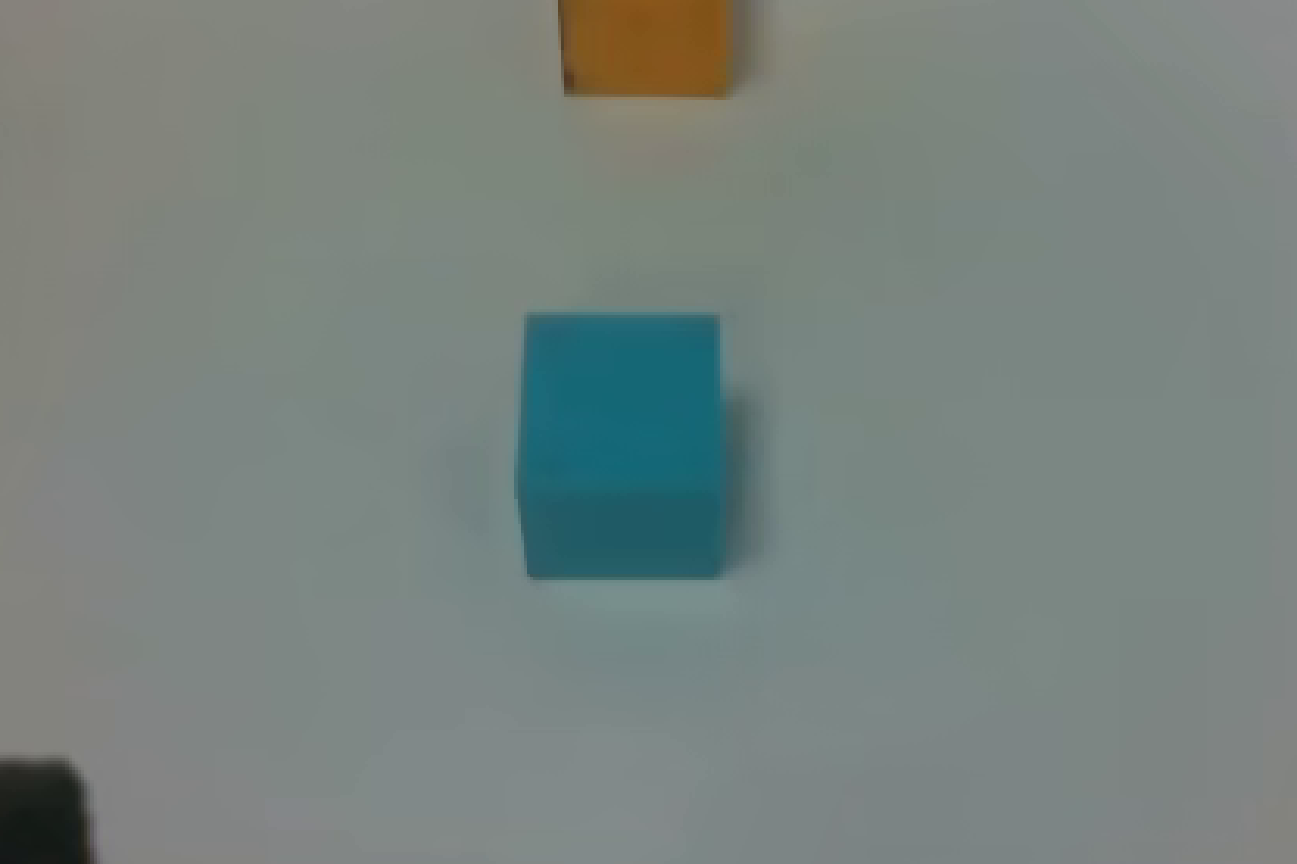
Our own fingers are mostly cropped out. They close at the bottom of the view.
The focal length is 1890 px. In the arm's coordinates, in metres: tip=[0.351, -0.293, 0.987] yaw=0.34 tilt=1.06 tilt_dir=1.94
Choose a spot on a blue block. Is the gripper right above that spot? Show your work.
Blue block: pixel (621, 447)
Spot straight below the gripper: below the image
Error right in the image ≈ -0.014 m
Error up in the image ≈ 0.165 m
Image right, in the arm's axes = (cos(yaw), sin(yaw)) = (cos(0.34), sin(0.34)) = (0.943, 0.333)
Image up, in the arm's axes = (-sin(yaw), cos(yaw)) = (-0.333, 0.943)
Move = error right · image right + error up · image up = -0.014 · (0.943, 0.333) + 0.165 · (-0.333, 0.943) = (-0.068, 0.151) m
Target = tip + move = (0.351, -0.293) + (-0.068, 0.151) = (0.283, -0.142) m
Distance to move = √((-0.068)² + 0.151²) = 0.166 m
Lined up (within 0.02 m)? 0.166 ≥ 0.02, so no
